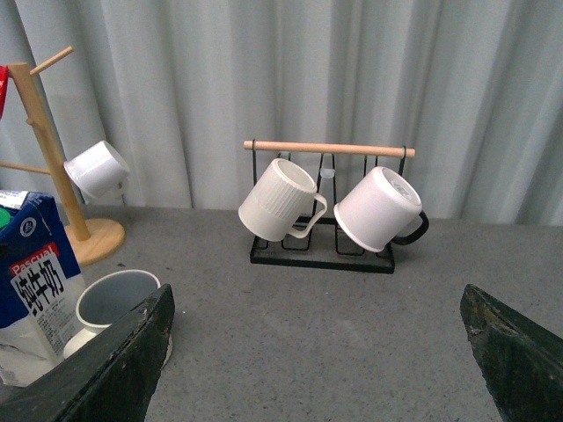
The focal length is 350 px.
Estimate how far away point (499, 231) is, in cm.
64.3
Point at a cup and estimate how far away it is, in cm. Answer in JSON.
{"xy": [284, 193], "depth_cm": 46.9}
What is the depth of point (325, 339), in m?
0.43
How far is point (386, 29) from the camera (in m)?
0.54
